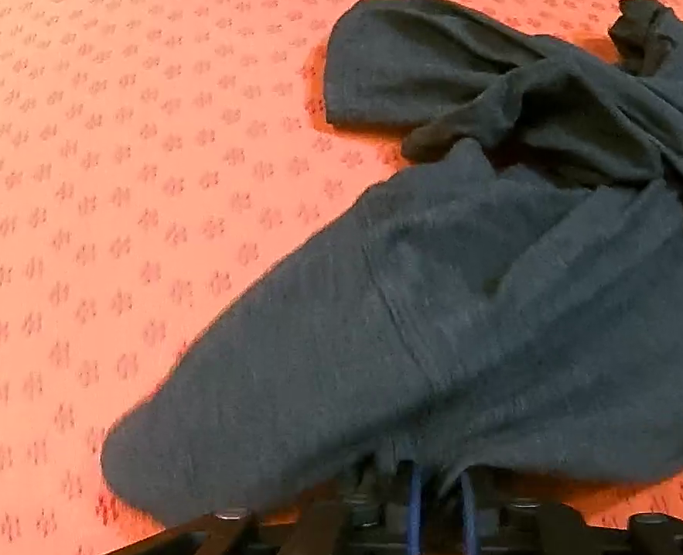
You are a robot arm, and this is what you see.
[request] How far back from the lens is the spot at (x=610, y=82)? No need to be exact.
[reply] 24 cm
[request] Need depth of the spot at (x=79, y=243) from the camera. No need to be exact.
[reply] 26 cm
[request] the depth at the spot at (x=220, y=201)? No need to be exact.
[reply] 27 cm
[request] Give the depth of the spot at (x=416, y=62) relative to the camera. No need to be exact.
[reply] 28 cm
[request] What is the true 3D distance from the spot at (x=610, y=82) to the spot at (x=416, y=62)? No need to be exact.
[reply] 10 cm
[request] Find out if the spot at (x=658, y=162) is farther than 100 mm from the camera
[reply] yep
